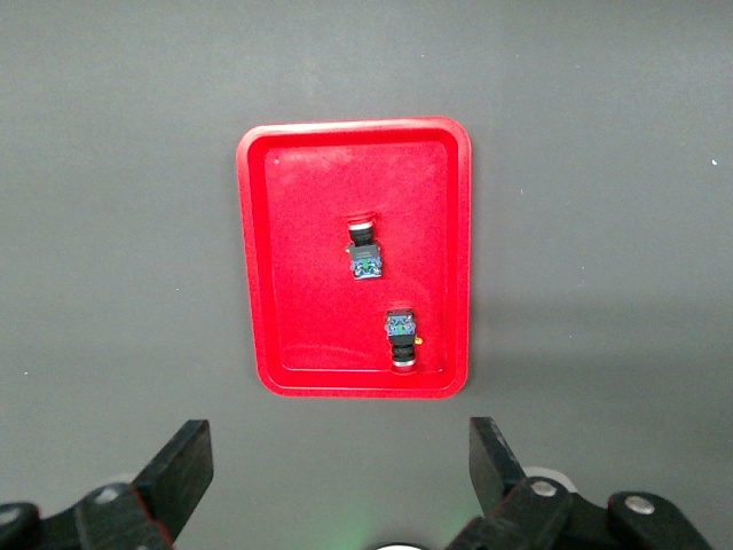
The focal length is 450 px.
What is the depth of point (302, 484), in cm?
63.1
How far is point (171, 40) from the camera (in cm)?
51.3
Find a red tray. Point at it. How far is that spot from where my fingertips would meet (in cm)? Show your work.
Where the fingertips would meet: at (342, 447), depth ≈ 16.4 cm
Red tray: at (297, 229), depth ≈ 54.9 cm
Ahead = object depth − fingertip depth = 54.9 − 16.4 = 38.5 cm
Right of the fingertips ≈ -8.0 cm
Down from the fingertips ≈ -12.4 cm
Straight-line distance = √(ahead² + right² + down²) = √(38.5² + (-8.0)² + (-12.4)²) = 41.2 cm
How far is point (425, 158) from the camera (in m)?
0.514
